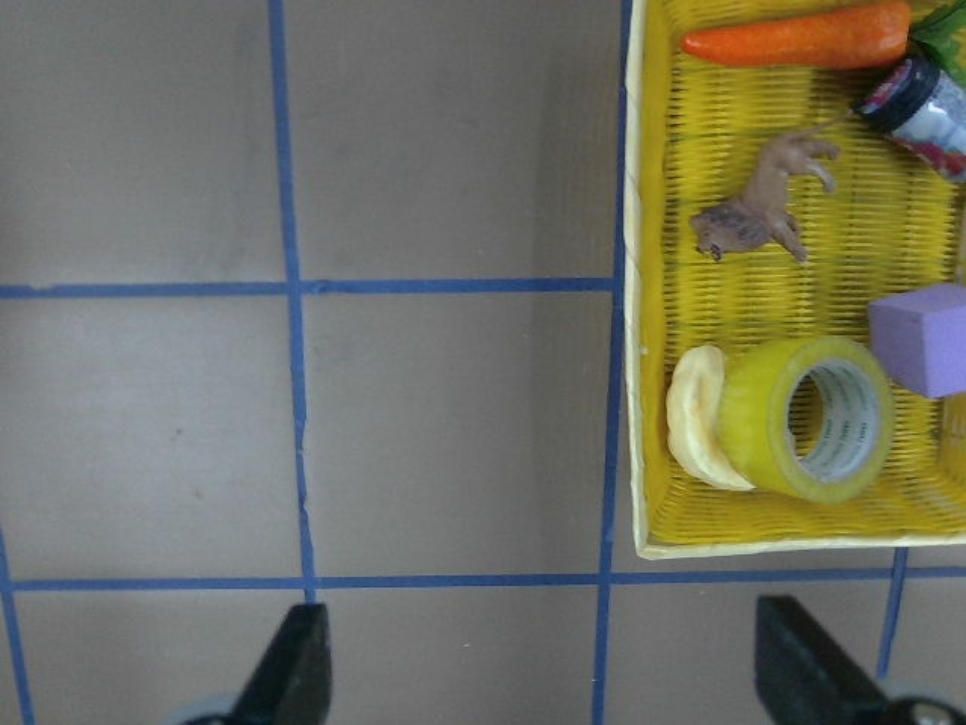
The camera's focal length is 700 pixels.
(1) How far away from the fingertips is the brown toy animal @ x=762, y=213?
Solution: approximately 37.9 centimeters
(2) Distance and direction, both horizontal and vertical, from the gripper's aim to the yellow basket @ x=633, y=302?
Solution: 7.8 centimeters to the right, 6.7 centimeters up
(3) How far forward must the end effector still travel before its fingertips come level with the purple block @ x=924, y=336?
Solution: approximately 30.4 centimeters
(4) how should the end effector move to reach the carrot @ x=793, y=35, relative to itself
Solution: 18.0 centimeters to the right, 23.5 centimeters up, 31.0 centimeters forward
(5) How much distance separates the camera from the yellow basket @ x=633, y=302?
Solution: approximately 44.1 centimeters
(6) Along the gripper's own up/down axis, how far is the purple block @ x=924, y=336 from the gripper's pointing line?
Solution: 4.5 centimeters up
(7) What vertical correction in the tool frame aligns the tool tip with the small can @ x=924, y=103?
Solution: 18.9 centimeters up
